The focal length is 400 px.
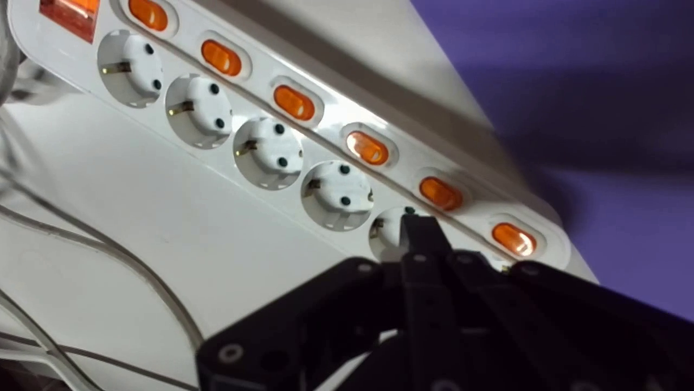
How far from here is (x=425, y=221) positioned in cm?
16.0

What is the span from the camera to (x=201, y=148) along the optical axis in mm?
215

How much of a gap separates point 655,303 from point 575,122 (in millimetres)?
122

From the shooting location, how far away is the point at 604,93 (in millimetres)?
194

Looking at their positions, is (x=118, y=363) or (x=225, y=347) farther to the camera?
(x=118, y=363)

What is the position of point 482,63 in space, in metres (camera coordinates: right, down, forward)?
(0.067, -0.068, 0.202)

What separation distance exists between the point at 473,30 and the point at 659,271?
17.0 centimetres

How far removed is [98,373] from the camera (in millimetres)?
397

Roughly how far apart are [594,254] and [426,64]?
14.4 centimetres

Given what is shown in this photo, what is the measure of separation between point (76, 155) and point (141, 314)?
144mm

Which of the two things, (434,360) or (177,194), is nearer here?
(434,360)

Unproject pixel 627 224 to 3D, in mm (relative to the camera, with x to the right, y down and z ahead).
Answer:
(152, 15, 217)

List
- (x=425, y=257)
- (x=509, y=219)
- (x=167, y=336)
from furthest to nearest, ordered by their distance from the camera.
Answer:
(x=167, y=336) > (x=509, y=219) > (x=425, y=257)

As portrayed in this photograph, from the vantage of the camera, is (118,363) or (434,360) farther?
(118,363)

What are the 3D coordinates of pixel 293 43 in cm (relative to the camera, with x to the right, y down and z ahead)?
(-3.1, -8.6, 22.1)

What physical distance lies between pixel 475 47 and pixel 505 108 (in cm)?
3.5

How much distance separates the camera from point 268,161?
22.8 centimetres

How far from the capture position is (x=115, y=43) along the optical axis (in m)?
0.21

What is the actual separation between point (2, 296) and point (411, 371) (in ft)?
1.52

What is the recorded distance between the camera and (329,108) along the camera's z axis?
19.3 centimetres

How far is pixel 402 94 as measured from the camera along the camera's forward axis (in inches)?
8.56

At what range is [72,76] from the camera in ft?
0.71

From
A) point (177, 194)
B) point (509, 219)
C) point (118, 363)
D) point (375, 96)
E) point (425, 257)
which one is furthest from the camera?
point (118, 363)
